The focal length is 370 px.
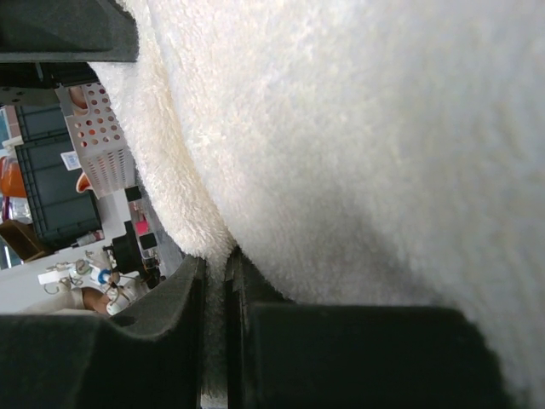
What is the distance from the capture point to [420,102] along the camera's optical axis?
0.211ft

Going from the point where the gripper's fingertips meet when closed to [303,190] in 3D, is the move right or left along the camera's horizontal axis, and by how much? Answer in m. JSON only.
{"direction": "right", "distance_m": 0.028}

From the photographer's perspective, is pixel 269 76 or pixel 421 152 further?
pixel 269 76

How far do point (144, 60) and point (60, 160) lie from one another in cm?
239.1

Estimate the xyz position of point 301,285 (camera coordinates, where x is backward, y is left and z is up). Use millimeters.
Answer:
(-99, -8, -22)

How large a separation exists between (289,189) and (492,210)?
47 mm

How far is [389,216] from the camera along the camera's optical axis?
73 millimetres

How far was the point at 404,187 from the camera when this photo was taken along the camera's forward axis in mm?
70

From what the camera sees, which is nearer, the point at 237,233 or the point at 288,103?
the point at 288,103

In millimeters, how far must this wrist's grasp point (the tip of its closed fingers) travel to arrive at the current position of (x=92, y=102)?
482

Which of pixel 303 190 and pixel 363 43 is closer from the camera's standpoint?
pixel 363 43

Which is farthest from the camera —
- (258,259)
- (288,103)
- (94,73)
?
(94,73)

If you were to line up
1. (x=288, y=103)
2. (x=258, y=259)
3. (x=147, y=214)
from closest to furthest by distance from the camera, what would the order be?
(x=288, y=103)
(x=258, y=259)
(x=147, y=214)

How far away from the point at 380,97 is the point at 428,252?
3.0 centimetres

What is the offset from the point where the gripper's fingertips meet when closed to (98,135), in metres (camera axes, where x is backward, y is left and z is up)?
(-0.376, 0.236, 0.120)

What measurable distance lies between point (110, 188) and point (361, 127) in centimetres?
73.9

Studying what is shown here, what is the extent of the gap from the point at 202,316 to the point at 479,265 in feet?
0.22

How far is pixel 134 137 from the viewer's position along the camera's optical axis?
0.14m

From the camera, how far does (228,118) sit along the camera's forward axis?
0.11 metres

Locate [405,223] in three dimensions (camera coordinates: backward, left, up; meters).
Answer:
(-0.070, -0.024, -0.004)

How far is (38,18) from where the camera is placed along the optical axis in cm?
13.5

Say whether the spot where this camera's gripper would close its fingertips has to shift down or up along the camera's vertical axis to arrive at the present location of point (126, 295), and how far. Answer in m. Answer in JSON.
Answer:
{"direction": "down", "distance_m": 0.237}

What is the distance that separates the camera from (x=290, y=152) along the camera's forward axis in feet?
0.30

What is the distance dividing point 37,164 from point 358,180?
98.60 inches

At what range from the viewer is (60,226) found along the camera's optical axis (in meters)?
2.10

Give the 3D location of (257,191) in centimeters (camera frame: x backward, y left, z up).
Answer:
(-10.5, 0.4, 0.4)

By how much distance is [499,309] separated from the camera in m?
0.06
